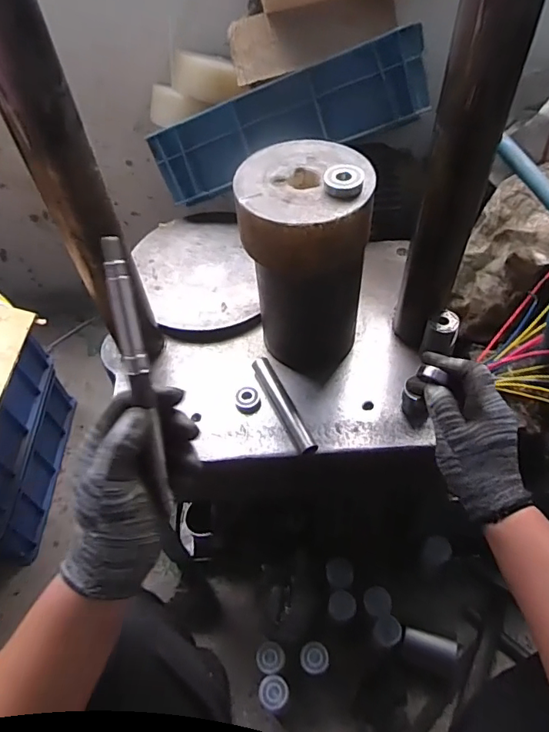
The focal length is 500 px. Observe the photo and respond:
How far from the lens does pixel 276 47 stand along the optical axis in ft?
2.420

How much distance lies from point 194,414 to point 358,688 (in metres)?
0.559

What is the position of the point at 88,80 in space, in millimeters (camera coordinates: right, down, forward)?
(-376, -576, 1017)

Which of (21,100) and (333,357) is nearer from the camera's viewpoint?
(21,100)

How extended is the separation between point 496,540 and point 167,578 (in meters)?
0.701

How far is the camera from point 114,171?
46.08 inches

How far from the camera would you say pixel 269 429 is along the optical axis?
25.31 inches

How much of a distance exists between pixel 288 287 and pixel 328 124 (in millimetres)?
317

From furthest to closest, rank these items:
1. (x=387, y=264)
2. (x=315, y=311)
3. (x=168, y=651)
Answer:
1. (x=387, y=264)
2. (x=315, y=311)
3. (x=168, y=651)

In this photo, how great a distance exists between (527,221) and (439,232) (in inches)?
13.55

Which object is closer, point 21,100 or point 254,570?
point 21,100

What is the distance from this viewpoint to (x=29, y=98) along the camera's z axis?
42.7 centimetres

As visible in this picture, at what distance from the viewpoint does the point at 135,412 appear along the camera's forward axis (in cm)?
37.2

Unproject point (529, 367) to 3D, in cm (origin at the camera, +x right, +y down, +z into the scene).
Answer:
(37.7, 0.2, 74.5)

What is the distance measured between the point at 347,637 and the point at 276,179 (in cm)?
75.7

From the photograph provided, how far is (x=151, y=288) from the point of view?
0.774m

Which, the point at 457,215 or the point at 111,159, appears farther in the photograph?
the point at 111,159

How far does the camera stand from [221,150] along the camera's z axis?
794 millimetres

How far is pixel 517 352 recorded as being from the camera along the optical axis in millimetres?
743

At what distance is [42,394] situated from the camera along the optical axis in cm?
106.1

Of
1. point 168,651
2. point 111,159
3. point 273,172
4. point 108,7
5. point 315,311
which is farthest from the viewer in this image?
point 111,159

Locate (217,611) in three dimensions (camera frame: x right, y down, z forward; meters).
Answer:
(-0.102, 0.444, 0.911)

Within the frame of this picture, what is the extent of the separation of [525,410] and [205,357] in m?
0.470
